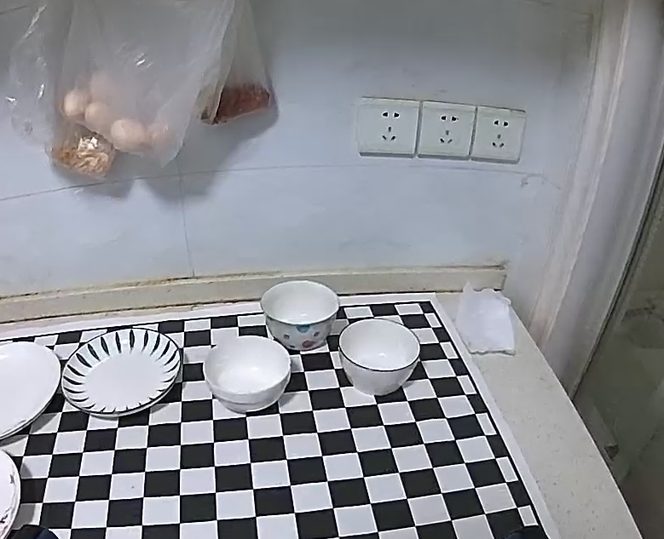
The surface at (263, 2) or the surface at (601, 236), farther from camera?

the surface at (601, 236)

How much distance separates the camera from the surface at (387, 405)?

67.7 cm

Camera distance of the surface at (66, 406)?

64.3 cm

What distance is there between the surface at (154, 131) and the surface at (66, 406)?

39.4 cm

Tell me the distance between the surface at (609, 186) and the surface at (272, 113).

49.7 cm

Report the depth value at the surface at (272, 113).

73.0 cm

